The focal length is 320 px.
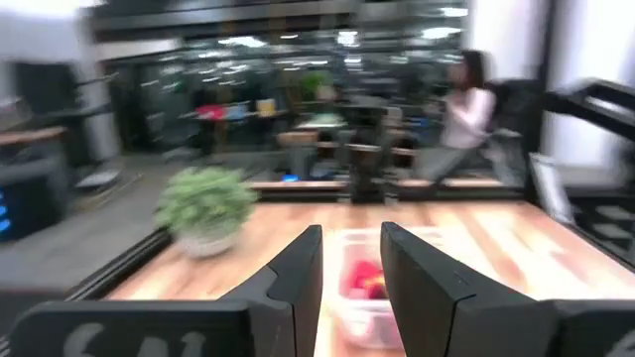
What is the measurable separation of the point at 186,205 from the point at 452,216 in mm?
504

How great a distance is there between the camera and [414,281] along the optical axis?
0.076m

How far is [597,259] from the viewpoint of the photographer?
470 millimetres

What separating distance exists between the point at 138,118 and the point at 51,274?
307.3cm

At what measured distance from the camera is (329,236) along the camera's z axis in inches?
23.18

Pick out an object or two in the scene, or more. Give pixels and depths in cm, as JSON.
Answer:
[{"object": "tupperware", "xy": [369, 312], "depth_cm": 28.9}]

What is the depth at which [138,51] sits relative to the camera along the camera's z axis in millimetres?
4318

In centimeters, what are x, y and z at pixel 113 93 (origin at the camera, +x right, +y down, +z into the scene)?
(-291.4, -124.1, 448.1)

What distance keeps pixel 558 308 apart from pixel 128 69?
5.323 meters

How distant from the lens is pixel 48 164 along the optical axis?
2867mm

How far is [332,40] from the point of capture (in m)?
4.020

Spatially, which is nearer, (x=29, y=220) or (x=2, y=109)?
(x=29, y=220)

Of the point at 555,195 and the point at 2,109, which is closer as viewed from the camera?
the point at 555,195

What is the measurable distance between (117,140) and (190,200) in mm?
4901

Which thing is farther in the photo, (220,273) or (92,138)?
(92,138)

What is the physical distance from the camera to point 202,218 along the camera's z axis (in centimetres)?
49.1

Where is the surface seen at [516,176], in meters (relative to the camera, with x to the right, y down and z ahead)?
(0.443, -0.013, 0.722)

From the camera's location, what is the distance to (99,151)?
414.7cm
